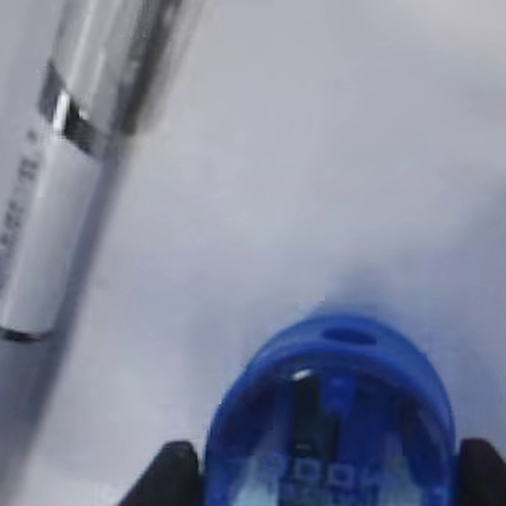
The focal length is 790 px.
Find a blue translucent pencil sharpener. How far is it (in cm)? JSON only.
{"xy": [330, 505], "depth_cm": 10.8}
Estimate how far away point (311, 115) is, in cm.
12.3
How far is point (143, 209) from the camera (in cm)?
13.0
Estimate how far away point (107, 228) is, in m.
0.132
